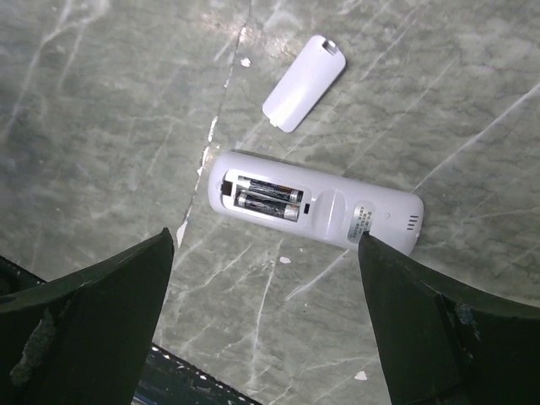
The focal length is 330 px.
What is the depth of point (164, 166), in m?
0.26
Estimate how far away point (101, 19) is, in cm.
24.7
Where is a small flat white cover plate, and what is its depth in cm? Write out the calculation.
Position in the image: (304, 83)
Endpoints: (274, 126), (334, 43)
Size in the image = sqrt((334 - 274)^2 + (126 - 43)^2) = 102 px
True size ≈ 6.3 cm
Distance from the camera = focal length * true size / size in the image = 330 * 6.3 / 102 = 20.4 cm
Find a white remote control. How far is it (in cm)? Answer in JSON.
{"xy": [316, 202], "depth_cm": 21.1}
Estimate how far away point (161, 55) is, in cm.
24.0
